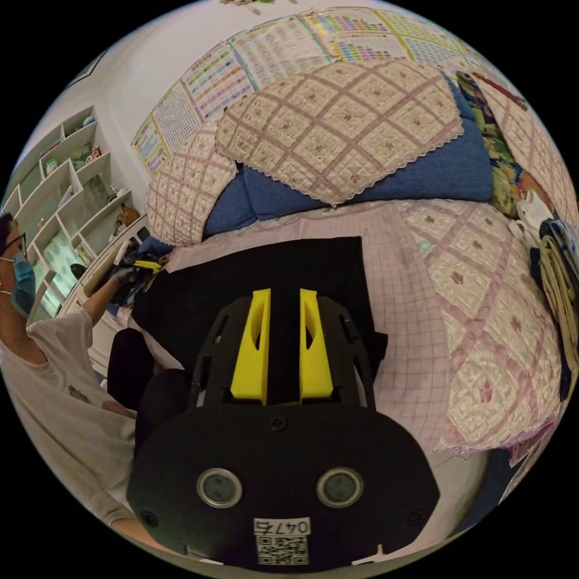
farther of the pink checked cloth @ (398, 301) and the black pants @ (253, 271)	the black pants
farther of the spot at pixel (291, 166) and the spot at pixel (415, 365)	the spot at pixel (291, 166)
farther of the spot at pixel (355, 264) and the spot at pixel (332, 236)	the spot at pixel (332, 236)
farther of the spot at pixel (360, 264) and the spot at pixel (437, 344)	the spot at pixel (360, 264)
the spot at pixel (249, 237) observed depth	739 millimetres
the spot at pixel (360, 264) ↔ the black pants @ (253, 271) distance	321 millimetres
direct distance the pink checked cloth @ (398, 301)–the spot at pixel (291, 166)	626 millimetres
